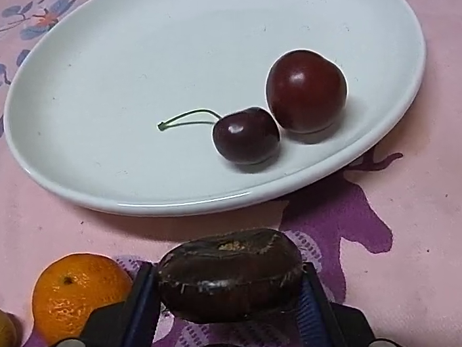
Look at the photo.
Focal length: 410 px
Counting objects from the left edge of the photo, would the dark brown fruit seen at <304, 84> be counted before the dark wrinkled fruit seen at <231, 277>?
no

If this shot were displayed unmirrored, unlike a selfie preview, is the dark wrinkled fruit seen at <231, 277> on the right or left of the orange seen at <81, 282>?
right

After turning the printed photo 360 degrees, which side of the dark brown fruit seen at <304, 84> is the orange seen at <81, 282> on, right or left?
left

